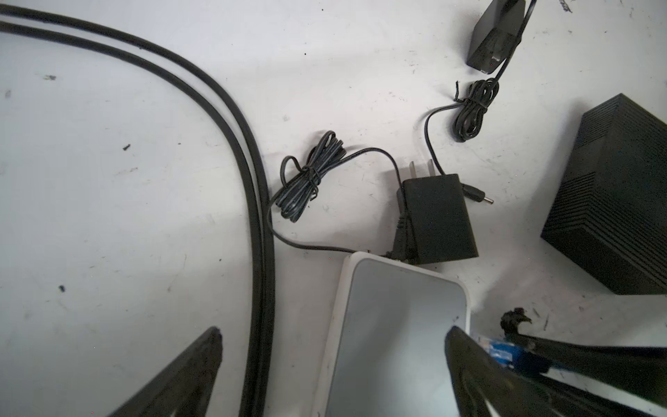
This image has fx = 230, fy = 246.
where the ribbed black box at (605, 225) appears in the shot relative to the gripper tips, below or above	above
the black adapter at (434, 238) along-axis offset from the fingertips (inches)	2.0
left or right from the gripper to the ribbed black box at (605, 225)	right
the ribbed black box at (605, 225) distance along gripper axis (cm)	6.9
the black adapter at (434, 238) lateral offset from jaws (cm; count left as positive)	-6.1
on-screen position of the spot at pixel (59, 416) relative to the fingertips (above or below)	below
